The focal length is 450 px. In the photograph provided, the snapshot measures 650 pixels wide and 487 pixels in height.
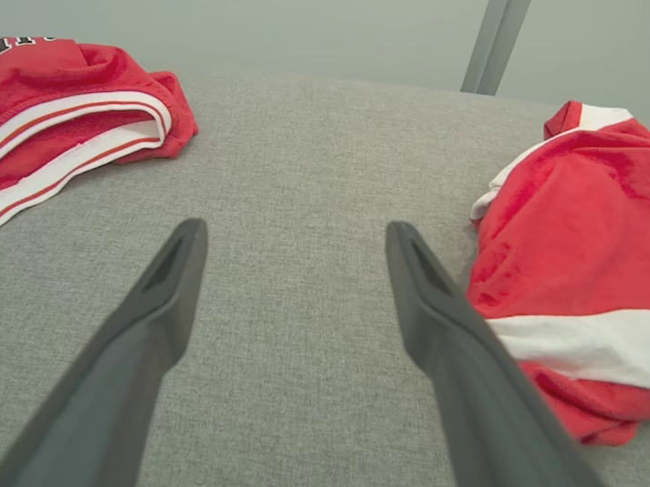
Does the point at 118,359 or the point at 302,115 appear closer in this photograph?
the point at 118,359

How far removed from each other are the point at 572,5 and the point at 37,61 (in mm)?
812

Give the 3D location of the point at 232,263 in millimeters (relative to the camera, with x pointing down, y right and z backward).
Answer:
(11, -52, -246)

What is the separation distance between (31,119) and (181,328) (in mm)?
258

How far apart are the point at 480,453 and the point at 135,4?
856mm

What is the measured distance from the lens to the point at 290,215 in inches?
10.97

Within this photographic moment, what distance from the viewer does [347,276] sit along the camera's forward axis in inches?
9.82

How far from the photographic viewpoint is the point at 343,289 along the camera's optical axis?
0.800ft

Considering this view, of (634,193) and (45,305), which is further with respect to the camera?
(634,193)

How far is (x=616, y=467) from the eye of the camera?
0.672 feet

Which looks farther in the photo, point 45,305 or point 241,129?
point 241,129

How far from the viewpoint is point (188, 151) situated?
1.035 ft

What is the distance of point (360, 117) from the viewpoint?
1.296 ft

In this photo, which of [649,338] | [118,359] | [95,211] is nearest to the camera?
[118,359]

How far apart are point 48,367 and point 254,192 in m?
0.154

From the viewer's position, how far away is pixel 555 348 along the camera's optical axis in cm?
18.8

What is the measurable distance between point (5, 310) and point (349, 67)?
0.710m

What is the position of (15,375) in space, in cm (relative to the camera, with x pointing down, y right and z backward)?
(6.0, -13.8, -18.8)

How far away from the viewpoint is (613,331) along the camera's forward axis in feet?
0.648

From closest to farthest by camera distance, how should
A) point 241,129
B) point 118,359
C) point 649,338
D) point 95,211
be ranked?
point 118,359, point 649,338, point 95,211, point 241,129

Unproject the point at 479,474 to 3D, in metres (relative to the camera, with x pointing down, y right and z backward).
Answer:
(0.032, 0.022, -0.066)

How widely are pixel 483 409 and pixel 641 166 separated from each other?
0.869ft

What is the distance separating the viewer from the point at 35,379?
0.188 meters
